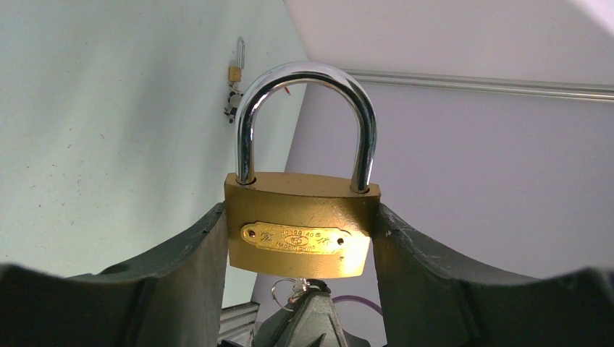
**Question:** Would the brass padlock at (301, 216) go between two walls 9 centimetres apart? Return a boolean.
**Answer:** true

